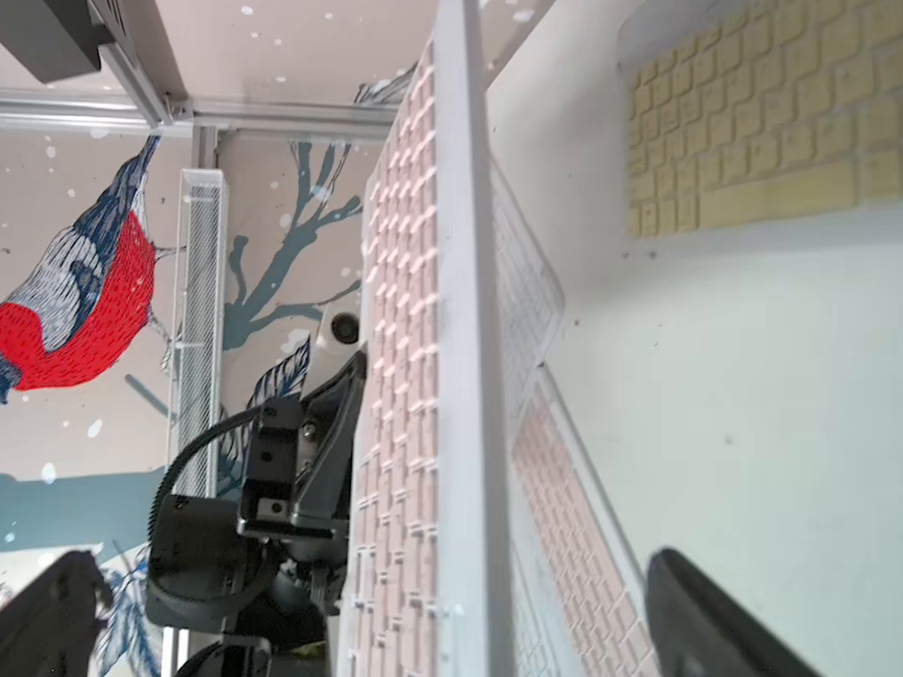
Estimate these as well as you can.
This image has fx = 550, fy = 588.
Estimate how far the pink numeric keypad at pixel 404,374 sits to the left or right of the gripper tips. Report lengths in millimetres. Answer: 11 mm to the right to line up with the pink numeric keypad at pixel 404,374.
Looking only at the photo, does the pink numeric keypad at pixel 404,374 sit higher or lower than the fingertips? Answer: The pink numeric keypad at pixel 404,374 is higher in the photo.
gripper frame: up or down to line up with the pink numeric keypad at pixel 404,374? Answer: For pointing at the pink numeric keypad at pixel 404,374, the required vertical shift in the gripper's own frame is down.
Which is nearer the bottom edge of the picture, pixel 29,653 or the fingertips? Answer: Pixel 29,653 is nearer the bottom of the picture than the fingertips.
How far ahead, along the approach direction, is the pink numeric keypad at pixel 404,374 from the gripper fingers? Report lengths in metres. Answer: 0.089 m or so.
